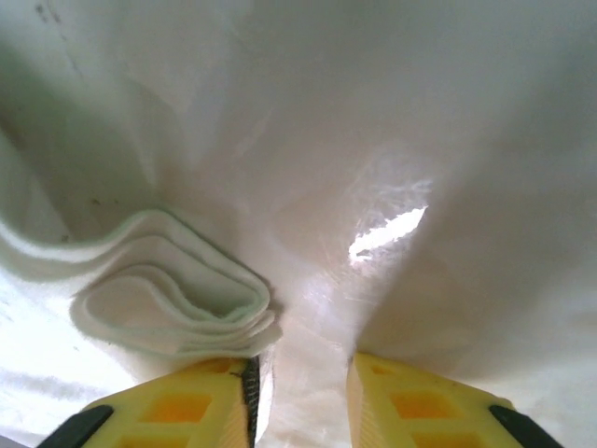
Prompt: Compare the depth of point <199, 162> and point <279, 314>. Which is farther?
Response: point <279, 314>

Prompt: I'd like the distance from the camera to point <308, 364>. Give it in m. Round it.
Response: 0.10

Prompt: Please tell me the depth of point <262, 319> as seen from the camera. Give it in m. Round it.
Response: 0.08

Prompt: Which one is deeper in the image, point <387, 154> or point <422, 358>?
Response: point <422, 358>

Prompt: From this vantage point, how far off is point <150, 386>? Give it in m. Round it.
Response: 0.07

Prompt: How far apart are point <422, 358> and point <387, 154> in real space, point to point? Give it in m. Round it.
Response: 0.05

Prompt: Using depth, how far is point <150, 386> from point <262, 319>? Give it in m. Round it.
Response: 0.03

